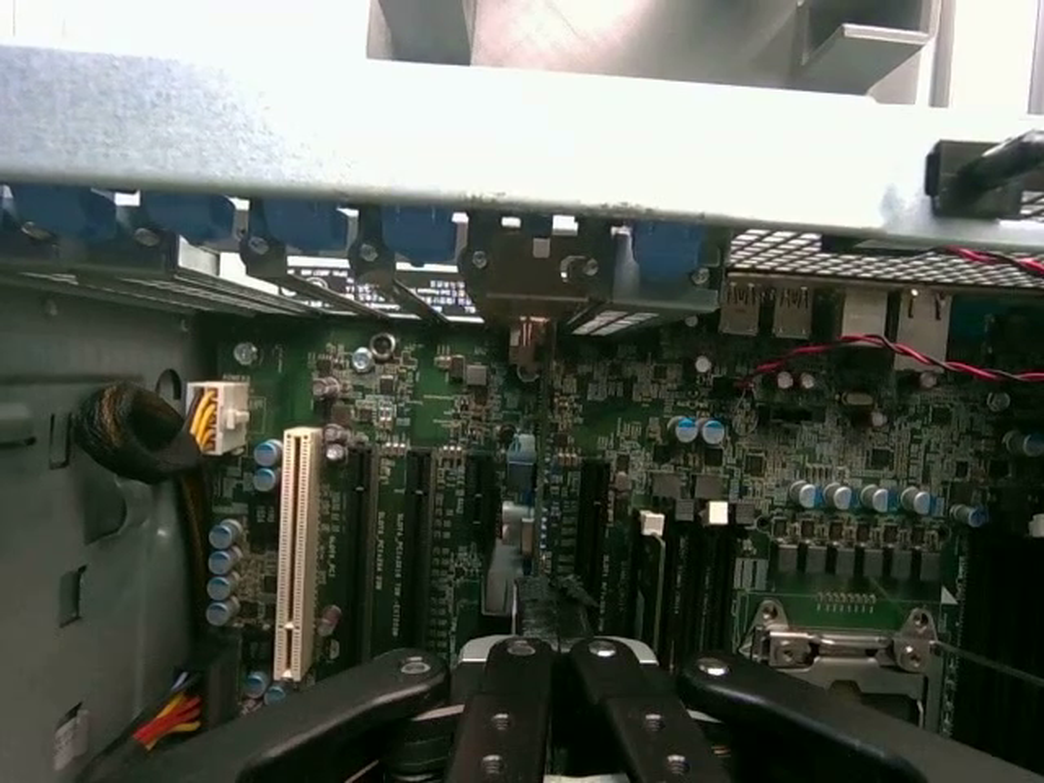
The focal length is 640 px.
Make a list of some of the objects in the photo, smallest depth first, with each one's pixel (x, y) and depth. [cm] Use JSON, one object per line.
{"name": "black cable bundle", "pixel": [129, 429], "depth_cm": 16.8}
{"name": "white power connector", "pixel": [232, 420], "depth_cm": 20.9}
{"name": "green motherboard", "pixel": [682, 490], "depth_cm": 22.9}

